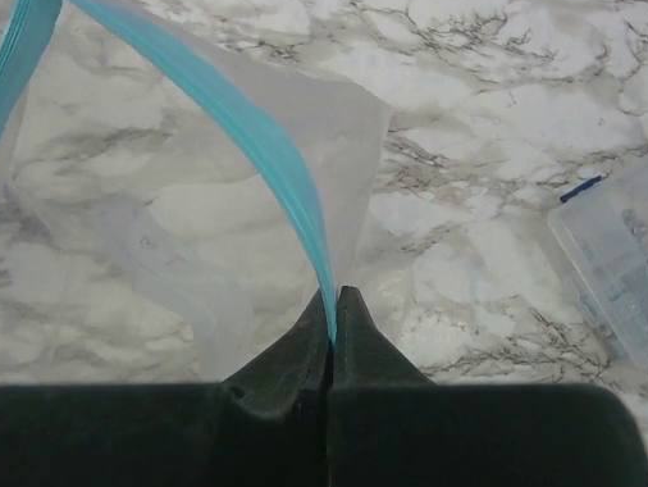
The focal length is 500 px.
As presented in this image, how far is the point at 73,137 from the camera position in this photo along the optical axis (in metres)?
0.378

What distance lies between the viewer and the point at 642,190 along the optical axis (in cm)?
37.4

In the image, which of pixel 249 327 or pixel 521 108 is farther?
pixel 521 108

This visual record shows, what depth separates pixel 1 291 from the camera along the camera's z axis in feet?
1.150

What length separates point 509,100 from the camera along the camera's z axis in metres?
0.427

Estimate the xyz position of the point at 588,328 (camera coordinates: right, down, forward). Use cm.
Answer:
(21.3, 6.9, 39.0)

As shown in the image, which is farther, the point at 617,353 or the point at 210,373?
the point at 617,353

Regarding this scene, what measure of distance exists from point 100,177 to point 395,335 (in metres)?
0.244

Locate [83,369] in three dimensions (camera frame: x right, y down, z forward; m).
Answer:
(-0.159, 0.084, 0.346)

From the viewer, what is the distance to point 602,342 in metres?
0.389

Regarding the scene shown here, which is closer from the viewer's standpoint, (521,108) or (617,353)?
(617,353)

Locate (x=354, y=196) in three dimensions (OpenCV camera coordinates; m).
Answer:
(0.024, -0.036, 0.389)

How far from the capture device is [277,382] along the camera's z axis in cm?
8.2

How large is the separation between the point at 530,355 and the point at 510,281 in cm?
5.9

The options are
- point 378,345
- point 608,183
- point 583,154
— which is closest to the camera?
point 378,345

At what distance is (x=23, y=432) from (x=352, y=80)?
16.14 inches

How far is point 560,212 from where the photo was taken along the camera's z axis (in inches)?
14.52

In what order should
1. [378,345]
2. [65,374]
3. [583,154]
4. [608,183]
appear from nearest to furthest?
[378,345] < [65,374] < [608,183] < [583,154]

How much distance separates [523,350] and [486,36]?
0.906ft

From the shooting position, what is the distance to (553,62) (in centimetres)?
44.2

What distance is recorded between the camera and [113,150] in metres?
0.379

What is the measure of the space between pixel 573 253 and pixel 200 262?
27.5cm

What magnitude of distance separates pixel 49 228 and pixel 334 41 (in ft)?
0.862
